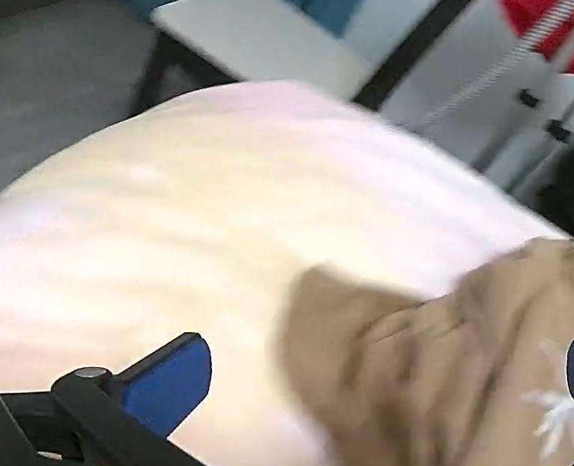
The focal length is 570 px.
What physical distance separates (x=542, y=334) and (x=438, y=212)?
116 mm

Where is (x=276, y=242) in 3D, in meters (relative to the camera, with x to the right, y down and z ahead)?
(-0.006, 0.005, 0.310)

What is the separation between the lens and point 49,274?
24.6 centimetres

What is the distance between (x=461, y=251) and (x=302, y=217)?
0.372 ft

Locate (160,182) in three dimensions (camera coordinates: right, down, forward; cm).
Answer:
(-7.3, -2.8, 32.0)

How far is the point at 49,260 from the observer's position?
0.252 meters

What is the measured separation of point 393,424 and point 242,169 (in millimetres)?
178

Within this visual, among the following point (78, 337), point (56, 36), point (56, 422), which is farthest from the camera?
point (56, 36)

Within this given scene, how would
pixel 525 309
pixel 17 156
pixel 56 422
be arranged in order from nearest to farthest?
pixel 56 422 → pixel 525 309 → pixel 17 156

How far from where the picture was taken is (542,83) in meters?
1.091

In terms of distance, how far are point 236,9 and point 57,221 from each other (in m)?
0.948

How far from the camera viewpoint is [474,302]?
28.3 centimetres

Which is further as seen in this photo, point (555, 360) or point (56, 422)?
point (555, 360)

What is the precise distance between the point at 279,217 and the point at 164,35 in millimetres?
764

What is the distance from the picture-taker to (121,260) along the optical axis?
26.8cm

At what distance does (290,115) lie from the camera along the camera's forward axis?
0.402 m

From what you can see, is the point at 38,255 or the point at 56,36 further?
the point at 56,36

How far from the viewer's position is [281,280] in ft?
0.961

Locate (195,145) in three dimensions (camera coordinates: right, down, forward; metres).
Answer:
(-0.059, -0.054, 0.356)

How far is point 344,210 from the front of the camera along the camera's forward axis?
34.5 centimetres

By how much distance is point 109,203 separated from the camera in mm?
295

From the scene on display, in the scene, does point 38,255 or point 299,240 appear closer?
point 38,255

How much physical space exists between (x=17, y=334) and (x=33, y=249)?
0.051 m
